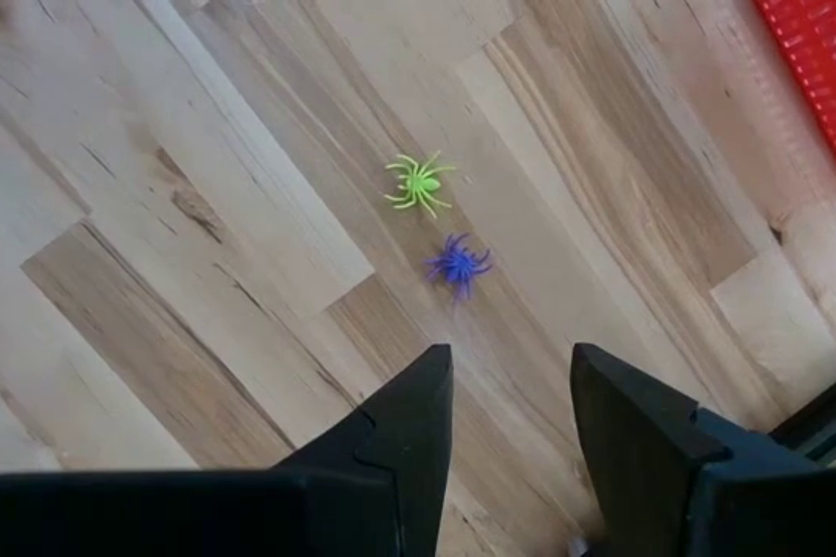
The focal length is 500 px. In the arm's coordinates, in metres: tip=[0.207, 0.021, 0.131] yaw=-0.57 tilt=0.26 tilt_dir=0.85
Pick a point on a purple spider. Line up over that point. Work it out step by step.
Purple spider: pixel (457, 262)
Going straight down, the gripper lands at: (481, 285)
Offset right in the image ≈ -0.013 m
Offset up in the image ≈ 0.012 m
Image right, in the arm's axes = (cos(yaw), sin(yaw)) = (cos(-0.57), sin(-0.57)) = (0.842, -0.540)
Image up, in the arm's axes = (-sin(yaw), cos(yaw)) = (0.540, 0.842)
Move = offset right * image right + offset up * image up = -0.013 * (0.842, -0.540) + 0.012 * (0.540, 0.842) = (-0.004, 0.017) m
New position = tip + move = (0.207, 0.021) + (-0.004, 0.017) = (0.203, 0.038) m
Distance to move = sqrt((-0.004)^2 + 0.017^2) = 0.017 m
Lined up before moving (within 0.02 m)? 0.017 < 0.02, so yes
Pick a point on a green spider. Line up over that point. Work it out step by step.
Green spider: pixel (420, 184)
Going straight down, the gripper lands at: (481, 285)
Offset right in the image ≈ -0.031 m
Offset up in the image ≈ 0.050 m
Image right, in the arm's axes = (cos(yaw), sin(yaw)) = (cos(-0.57), sin(-0.57)) = (0.842, -0.540)
Image up, in the arm's axes = (-sin(yaw), cos(yaw)) = (0.540, 0.842)
Move = offset right * image right + offset up * image up = -0.031 * (0.842, -0.540) + 0.050 * (0.540, 0.842) = (0.001, 0.059) m
New position = tip + move = (0.207, 0.021) + (0.001, 0.059) = (0.208, 0.080) m
Distance to move = sqrt(0.001^2 + 0.059^2) = 0.059 m
Lined up before moving (within 0.02 m)? 0.059 >= 0.02, so no
